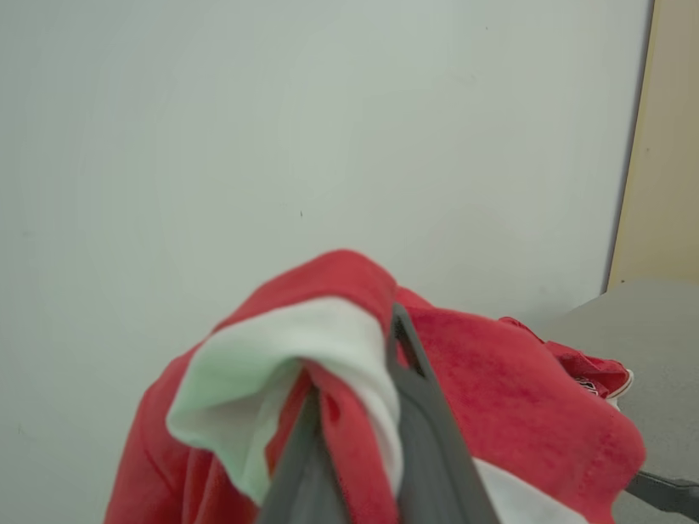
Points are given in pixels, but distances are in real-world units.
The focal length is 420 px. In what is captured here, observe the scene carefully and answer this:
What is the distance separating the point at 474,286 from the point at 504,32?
568 mm

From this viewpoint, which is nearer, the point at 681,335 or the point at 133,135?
the point at 133,135

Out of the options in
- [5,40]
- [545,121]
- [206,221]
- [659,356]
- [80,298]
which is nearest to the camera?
[5,40]

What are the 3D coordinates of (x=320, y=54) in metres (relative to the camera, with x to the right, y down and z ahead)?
(-0.044, -0.318, 0.650)

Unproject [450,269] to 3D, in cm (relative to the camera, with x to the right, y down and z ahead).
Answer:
(22.9, 1.8, 93.1)

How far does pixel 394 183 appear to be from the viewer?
2.574 feet

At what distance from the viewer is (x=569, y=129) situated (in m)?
1.14

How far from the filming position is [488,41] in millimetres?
873

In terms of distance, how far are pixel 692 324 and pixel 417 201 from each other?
0.61m

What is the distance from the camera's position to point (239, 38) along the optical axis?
0.57 m

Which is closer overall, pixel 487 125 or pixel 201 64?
pixel 201 64

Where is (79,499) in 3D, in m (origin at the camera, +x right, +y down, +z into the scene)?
(-0.362, 0.318, 0.535)

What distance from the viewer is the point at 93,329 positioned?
51.9cm

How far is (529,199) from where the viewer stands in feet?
3.54

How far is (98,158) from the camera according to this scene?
0.50m

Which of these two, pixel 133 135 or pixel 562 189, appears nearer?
pixel 133 135

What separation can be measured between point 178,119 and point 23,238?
0.748ft

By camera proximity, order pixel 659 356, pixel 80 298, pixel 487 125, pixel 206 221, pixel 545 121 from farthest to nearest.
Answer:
pixel 545 121 > pixel 487 125 > pixel 659 356 > pixel 206 221 > pixel 80 298

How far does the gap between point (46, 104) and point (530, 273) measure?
111.1cm

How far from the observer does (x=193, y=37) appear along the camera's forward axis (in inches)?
21.21

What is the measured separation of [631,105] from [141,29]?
149.5 cm

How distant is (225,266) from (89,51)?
30.2 cm

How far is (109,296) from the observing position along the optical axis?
0.53 m
